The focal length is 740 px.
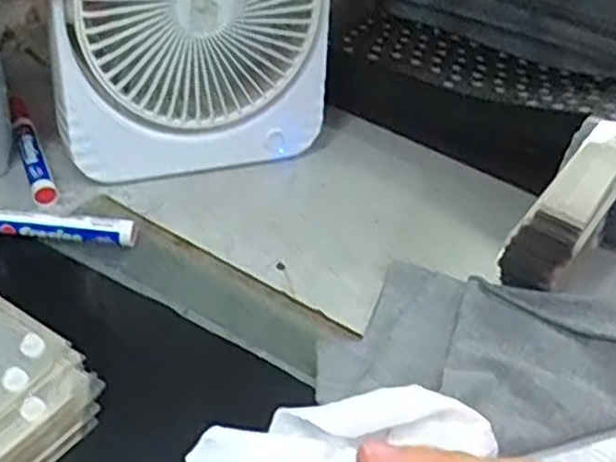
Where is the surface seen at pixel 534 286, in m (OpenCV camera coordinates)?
(0.141, 0.035, 0.459)

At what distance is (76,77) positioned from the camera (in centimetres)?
48.3

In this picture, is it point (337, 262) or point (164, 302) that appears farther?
point (337, 262)

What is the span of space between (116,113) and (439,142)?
0.879 ft

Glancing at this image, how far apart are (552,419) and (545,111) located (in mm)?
255

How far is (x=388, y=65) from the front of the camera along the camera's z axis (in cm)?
62.1

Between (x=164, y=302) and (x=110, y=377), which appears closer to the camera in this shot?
(x=110, y=377)

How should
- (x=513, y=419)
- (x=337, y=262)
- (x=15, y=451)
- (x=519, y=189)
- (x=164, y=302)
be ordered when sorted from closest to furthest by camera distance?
(x=15, y=451), (x=513, y=419), (x=164, y=302), (x=337, y=262), (x=519, y=189)

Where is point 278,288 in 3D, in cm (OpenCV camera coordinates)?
(-1.8, 3.6, 46.1)

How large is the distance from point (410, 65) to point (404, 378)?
1.031 ft

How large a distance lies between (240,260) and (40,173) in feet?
0.523

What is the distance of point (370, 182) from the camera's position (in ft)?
1.890

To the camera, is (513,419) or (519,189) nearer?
(513,419)

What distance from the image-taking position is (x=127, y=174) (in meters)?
0.533

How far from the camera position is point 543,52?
733mm

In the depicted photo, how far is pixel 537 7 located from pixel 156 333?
516 millimetres

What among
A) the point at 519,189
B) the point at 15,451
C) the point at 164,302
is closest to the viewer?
the point at 15,451

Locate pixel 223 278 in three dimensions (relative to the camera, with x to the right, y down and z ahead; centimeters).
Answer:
(-5.3, 3.0, 46.2)

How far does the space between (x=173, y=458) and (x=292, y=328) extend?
0.115m

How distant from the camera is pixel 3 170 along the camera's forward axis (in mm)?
527

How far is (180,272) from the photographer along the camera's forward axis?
45.8 centimetres

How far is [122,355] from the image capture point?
38.8 cm

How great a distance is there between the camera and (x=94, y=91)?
49.3 centimetres
